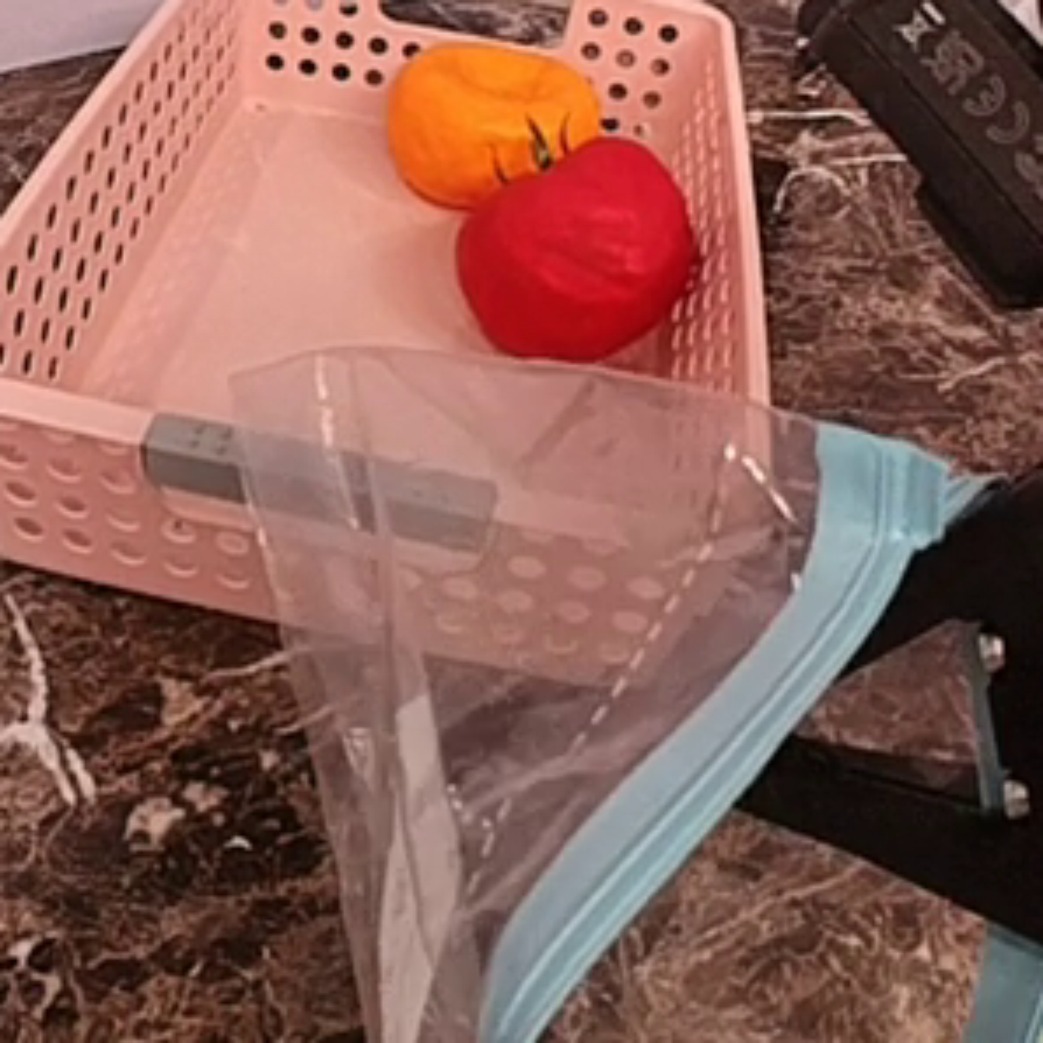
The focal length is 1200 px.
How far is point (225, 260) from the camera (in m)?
0.43
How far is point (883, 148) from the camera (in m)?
0.58
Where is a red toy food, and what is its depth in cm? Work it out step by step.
Pixel: (572, 260)
Edges: (474, 314), (685, 204)
Size in the image = sqrt((685 - 474)^2 + (314 - 204)^2) = 238 px
Real size ≈ 7.8 cm
Depth = focal length * real size / size in the image = 1200 * 7.8 / 238 = 39.3 cm
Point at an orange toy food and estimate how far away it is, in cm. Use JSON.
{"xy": [481, 113], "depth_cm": 42.7}
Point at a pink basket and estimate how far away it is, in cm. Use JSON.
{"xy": [215, 225], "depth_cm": 44.3}
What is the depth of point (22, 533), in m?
0.31
